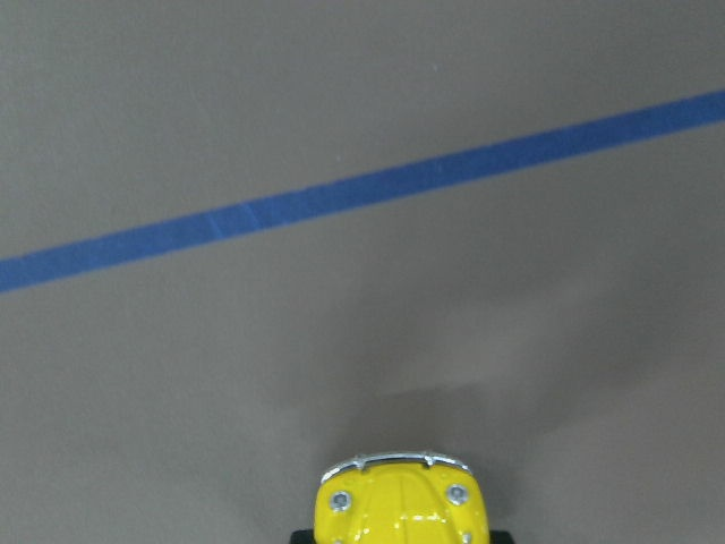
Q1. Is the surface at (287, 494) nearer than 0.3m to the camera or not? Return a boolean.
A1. true

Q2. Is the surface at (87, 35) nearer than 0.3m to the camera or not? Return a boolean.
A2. true

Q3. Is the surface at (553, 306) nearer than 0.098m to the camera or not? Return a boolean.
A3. false

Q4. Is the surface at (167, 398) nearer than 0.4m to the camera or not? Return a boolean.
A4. true

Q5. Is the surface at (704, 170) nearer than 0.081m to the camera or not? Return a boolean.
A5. false

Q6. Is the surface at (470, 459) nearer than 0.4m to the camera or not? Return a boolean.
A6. true

